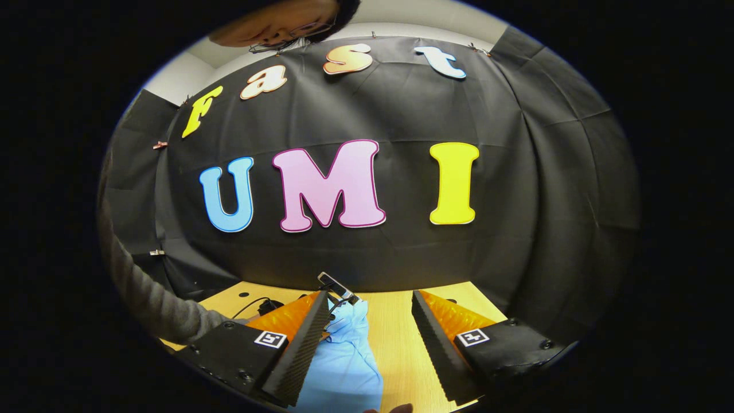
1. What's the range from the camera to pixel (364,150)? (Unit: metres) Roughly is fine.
0.54 m
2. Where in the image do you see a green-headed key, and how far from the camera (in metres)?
I don't see the green-headed key anywhere in the frame.
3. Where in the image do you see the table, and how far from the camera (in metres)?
(402,344), 0.33 m
